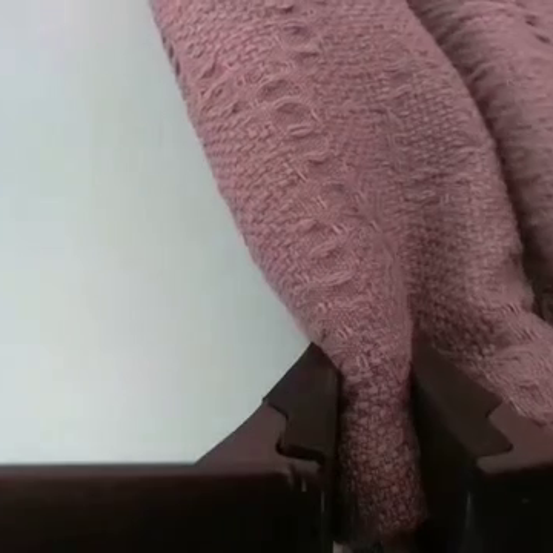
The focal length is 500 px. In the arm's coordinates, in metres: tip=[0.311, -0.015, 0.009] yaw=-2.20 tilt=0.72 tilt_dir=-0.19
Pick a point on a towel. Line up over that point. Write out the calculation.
Towel: at (380, 403)
Where the gripper would land: (359, 363)
Gap right in the picture ≈ 0.008 m
Gap up in the picture ≈ -0.009 m
Picture right, in the arm's axes = (cos(yaw), sin(yaw)) = (cos(-2.20), sin(-2.20)) = (-0.589, -0.808)
Picture up, in the arm's axes = (-sin(yaw), cos(yaw)) = (0.808, -0.589)
Move = gap right × picture right + gap up × picture up = 0.008 × (-0.589, -0.808) + (-0.009) × (0.808, -0.589) = (-0.012, -0.001) m
Target = tip + move = (0.311, -0.015) + (-0.012, -0.001) = (0.299, -0.016) m
Distance to move = √((-0.012)² + (-0.001)²) = 0.012 m
Lined up to begin with (within 0.02 m)? 0.012 < 0.02, so yes
